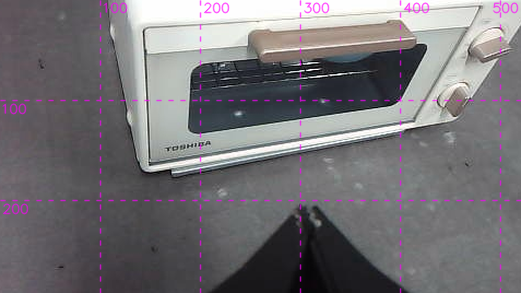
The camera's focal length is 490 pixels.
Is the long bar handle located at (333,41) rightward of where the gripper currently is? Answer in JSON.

{"estimate": true}

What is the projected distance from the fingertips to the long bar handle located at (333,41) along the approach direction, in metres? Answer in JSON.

{"estimate_m": 0.274}

